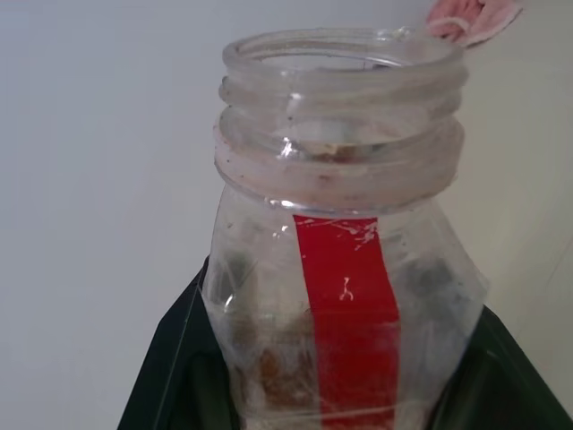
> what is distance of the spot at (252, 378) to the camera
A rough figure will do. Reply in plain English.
Looks like 62 mm.
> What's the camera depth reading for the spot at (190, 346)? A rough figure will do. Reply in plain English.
I'd estimate 61 mm.
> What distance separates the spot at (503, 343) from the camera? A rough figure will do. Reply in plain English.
Its depth is about 66 mm.
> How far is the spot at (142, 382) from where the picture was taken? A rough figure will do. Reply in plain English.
61 mm or so.
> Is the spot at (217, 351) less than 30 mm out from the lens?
No.
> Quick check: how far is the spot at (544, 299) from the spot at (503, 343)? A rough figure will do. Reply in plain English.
The distance is about 238 mm.
